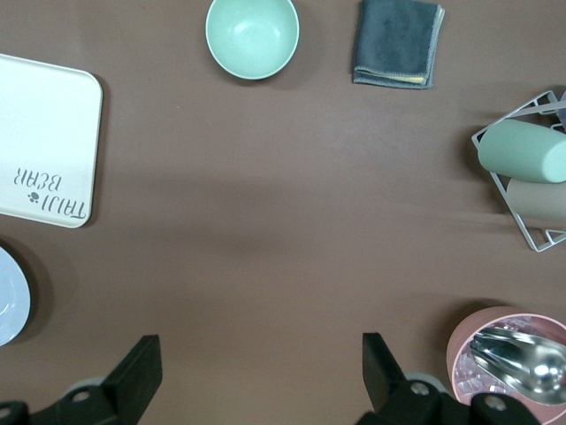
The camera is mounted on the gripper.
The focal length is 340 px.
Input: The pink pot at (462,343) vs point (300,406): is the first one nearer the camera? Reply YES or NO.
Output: YES.
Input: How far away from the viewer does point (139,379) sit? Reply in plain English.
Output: Depth: 5.0 inches.
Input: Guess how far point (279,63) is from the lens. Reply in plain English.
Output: About 20.7 inches from the camera.
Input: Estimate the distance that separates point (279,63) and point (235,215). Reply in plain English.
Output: Around 10.0 inches.
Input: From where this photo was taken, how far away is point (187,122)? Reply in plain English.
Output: Looks like 22.2 inches.
